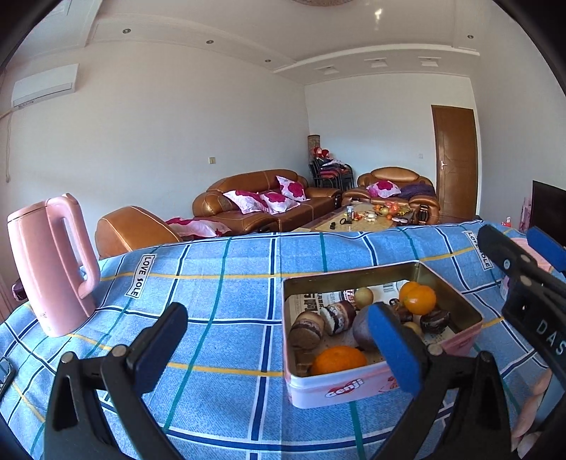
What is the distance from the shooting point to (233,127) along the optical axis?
8.781 feet

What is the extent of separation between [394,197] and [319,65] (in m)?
2.652

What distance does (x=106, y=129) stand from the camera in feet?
4.600

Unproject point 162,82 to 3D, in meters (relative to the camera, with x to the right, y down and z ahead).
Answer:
(-1.313, -1.827, 1.724)

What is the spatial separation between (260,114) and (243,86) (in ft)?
1.819

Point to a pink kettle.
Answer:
(53, 265)

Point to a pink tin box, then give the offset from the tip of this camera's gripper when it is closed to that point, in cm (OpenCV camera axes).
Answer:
[357,386], offset (5.6, 6.5, -1.2)

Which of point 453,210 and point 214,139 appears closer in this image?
point 214,139

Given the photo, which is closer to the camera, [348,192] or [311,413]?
[311,413]

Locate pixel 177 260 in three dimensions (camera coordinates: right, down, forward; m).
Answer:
(-0.169, 0.032, 0.339)

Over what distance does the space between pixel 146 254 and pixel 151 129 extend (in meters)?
2.197

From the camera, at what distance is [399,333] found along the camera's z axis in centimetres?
7.4

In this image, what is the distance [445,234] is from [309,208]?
2.335 m

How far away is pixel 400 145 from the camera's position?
3.202 metres

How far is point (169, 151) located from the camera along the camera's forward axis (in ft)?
6.700

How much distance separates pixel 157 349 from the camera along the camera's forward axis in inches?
2.70

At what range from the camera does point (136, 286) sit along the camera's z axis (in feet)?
1.017

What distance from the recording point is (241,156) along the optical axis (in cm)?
286.2

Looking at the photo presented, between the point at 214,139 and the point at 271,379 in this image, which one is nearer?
the point at 271,379
